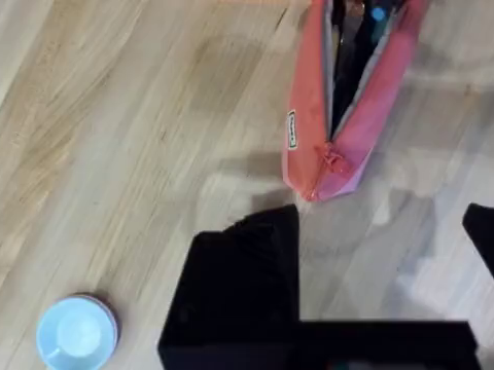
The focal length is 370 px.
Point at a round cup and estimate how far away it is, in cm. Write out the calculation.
Location: (76, 331)
Endpoints: (36, 331), (118, 331)
Size in pixels = 118 − 36 = 82 px
Actual size ≈ 8.3 cm
Distance from the camera = focal length × actual size ÷ size in pixels = 370 × 8.3 ÷ 82 = 37.5 cm
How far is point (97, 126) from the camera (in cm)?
40.0
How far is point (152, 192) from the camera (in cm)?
39.8
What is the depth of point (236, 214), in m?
0.40
